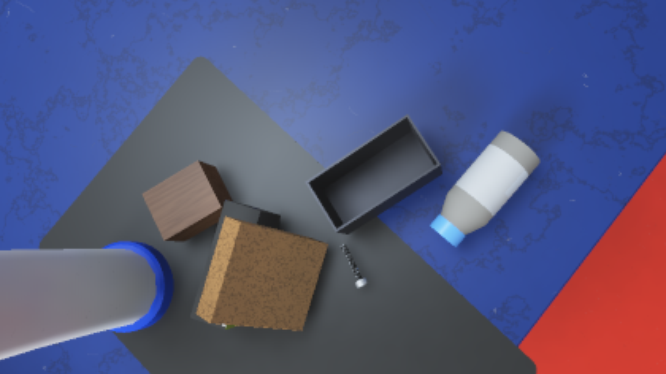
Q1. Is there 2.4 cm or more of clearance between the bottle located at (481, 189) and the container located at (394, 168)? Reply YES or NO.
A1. NO

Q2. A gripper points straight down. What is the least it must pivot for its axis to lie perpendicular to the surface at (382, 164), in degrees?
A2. 1°

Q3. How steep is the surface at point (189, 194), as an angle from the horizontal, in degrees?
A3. 0°

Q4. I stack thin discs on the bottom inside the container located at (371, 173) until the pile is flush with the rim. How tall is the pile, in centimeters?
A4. 5.1 cm

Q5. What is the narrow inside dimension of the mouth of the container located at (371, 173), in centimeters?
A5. 4.8 cm

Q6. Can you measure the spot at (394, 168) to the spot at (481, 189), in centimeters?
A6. 9.2 cm

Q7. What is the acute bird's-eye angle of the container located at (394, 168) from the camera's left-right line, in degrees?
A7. 32°

